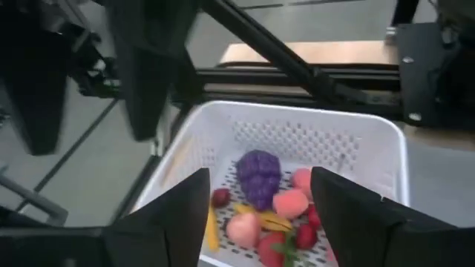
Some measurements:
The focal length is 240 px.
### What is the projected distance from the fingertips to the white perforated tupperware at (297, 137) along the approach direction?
Projected onto the approach axis, the distance from the fingertips to the white perforated tupperware at (297, 137) comes to 146 mm.

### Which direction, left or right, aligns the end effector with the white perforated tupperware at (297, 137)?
Relative to the end effector, the white perforated tupperware at (297, 137) falls on the right.

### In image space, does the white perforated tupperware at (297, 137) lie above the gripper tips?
Yes.

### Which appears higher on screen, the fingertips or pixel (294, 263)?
In the camera image, the fingertips appear higher than pixel (294, 263).

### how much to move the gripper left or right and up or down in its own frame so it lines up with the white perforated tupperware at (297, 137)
The in-plane displacement from the gripper axis to the white perforated tupperware at (297, 137) amounts to 52 mm to the right and 38 mm down.

